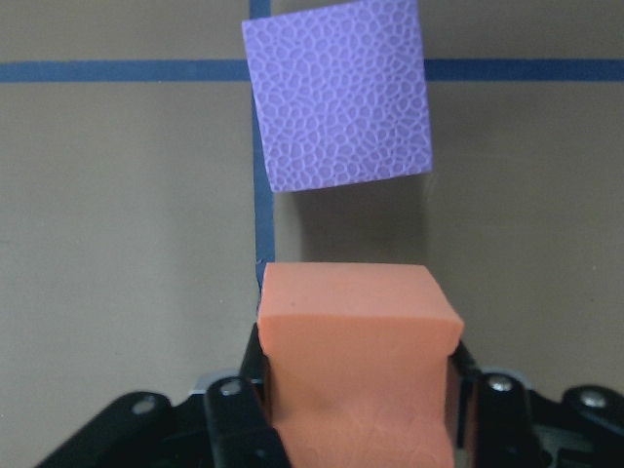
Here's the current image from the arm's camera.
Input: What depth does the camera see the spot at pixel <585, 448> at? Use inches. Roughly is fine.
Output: The camera is 4 inches from the spot at pixel <585, 448>.
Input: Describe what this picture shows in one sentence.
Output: A black gripper holds an orange block above a grey surface marked with blue lines, with a textured purple block nearby.
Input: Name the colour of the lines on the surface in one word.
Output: Blue
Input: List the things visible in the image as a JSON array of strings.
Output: ["orange block", "purple block", "black gripper", "blue lines", "grey surface"]
